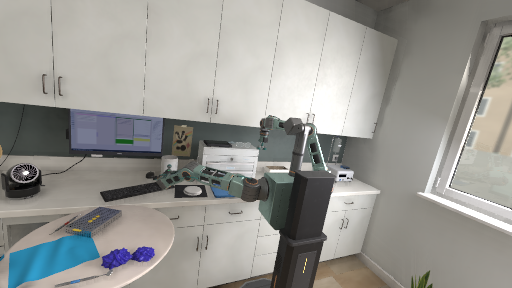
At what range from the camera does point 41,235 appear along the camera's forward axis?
0.849 meters

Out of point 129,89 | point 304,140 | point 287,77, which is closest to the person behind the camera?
point 304,140

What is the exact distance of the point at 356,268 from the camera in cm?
215.0

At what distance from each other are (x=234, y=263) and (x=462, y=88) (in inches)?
89.46

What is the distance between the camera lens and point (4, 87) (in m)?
1.049

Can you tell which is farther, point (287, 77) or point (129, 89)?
point (287, 77)

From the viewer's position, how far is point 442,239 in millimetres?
1644

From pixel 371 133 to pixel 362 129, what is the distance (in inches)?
5.96

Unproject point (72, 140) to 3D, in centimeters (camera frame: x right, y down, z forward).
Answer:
(-117.6, -2.2, 131.9)

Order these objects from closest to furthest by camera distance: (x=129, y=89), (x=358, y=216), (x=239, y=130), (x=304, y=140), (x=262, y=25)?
1. (x=304, y=140)
2. (x=129, y=89)
3. (x=262, y=25)
4. (x=239, y=130)
5. (x=358, y=216)

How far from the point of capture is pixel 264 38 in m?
1.506

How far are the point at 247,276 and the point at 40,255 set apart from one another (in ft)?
4.586

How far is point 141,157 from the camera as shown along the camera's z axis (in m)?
1.692

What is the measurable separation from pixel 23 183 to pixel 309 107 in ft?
6.304

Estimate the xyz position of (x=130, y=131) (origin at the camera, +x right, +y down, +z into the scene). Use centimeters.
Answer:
(-87.4, -8.7, 143.4)

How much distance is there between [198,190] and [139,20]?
3.656ft

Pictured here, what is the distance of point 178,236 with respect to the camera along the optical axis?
139.8 cm

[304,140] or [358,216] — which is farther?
[358,216]

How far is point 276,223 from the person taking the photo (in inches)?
41.55

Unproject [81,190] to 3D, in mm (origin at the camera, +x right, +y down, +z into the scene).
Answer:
(-1079, 287, 1273)

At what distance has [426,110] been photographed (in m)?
1.795

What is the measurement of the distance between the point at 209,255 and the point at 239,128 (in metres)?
1.085

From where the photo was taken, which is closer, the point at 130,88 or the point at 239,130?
the point at 130,88
